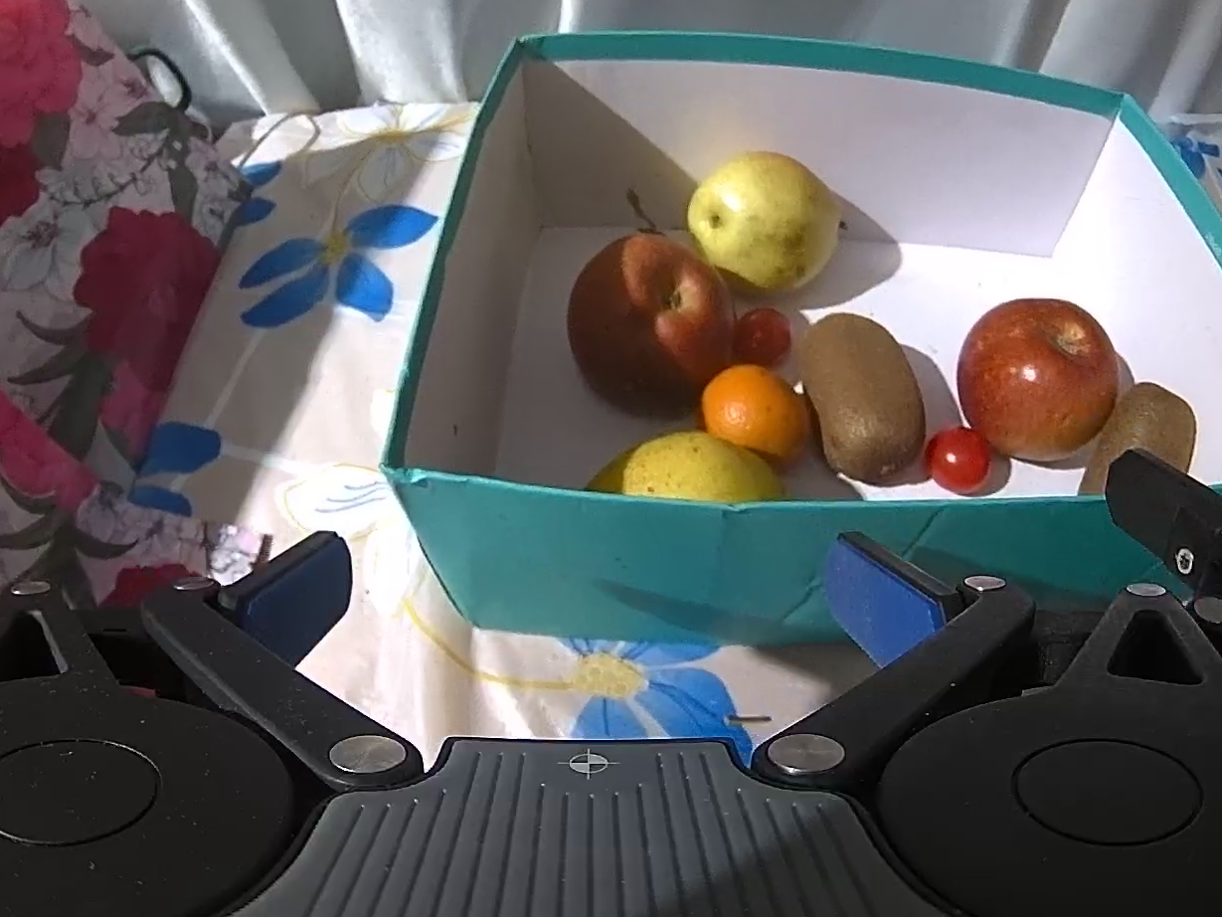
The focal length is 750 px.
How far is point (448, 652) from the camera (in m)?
0.237
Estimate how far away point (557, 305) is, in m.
0.335
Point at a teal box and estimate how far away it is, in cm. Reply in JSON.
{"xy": [983, 184], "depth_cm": 31.5}
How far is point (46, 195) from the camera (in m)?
0.262
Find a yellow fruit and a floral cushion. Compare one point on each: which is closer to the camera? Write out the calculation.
Yellow fruit: at (680, 466), depth ≈ 21.3 cm
Floral cushion: at (6, 251), depth ≈ 24.7 cm
Comparison: 21.3 < 24.7
Closer: yellow fruit
